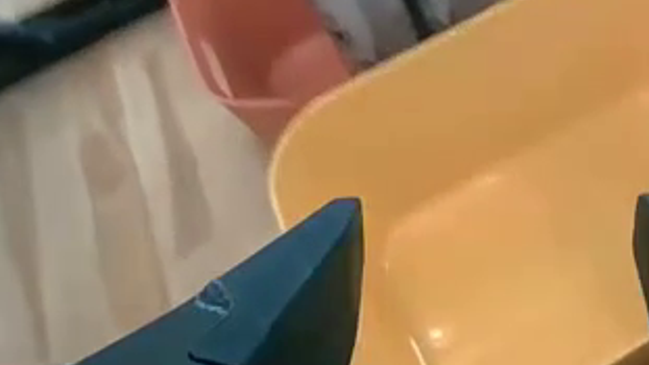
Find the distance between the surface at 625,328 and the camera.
351 millimetres
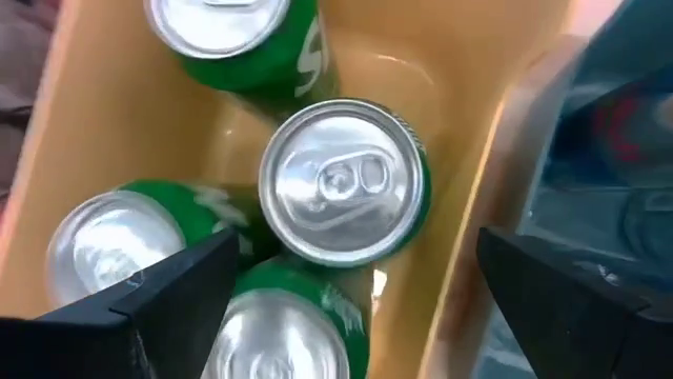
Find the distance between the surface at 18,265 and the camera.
143 millimetres
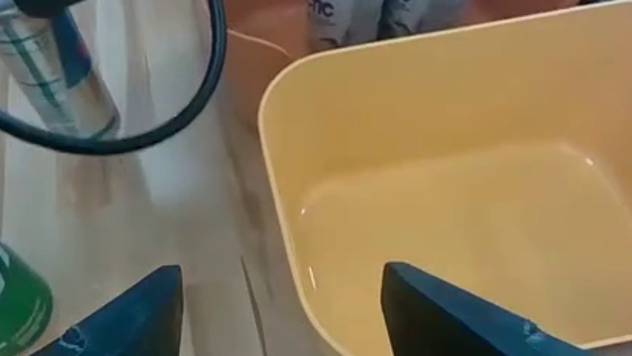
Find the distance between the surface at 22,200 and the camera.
367 millimetres
